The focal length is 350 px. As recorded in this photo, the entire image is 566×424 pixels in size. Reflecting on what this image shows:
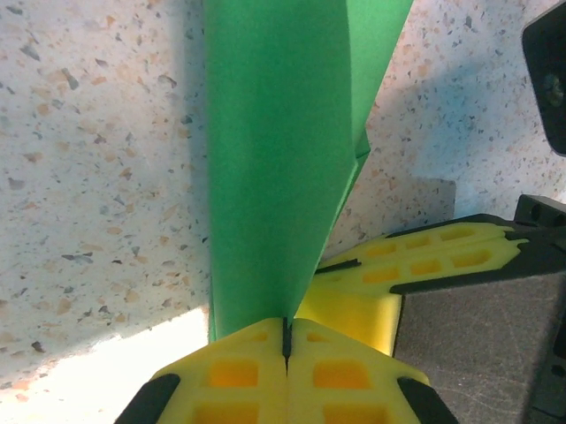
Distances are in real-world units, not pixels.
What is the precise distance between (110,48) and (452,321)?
10.4cm

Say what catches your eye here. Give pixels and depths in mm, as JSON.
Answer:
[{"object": "creased paper plane", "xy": [274, 159], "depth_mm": 91}]

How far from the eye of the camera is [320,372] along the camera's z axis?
69mm

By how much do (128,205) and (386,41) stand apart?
0.308 ft

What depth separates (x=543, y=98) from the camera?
105 mm

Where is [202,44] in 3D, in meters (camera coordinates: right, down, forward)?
(-0.021, -0.044, 0.090)

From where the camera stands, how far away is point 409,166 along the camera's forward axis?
12.9 centimetres

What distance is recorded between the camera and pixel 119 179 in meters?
0.089

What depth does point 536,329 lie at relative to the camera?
0.075 m

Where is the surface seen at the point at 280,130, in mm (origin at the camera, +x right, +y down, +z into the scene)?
(-1, -21, 89)

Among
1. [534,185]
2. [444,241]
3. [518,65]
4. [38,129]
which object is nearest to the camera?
[38,129]

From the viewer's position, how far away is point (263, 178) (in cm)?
9.2

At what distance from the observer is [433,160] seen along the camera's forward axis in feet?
0.437

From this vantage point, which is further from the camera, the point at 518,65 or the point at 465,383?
the point at 518,65

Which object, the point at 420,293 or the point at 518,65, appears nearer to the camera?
the point at 420,293

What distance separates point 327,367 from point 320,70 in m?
0.069

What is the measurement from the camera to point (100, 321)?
9.5cm

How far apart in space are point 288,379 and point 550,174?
17.6 centimetres
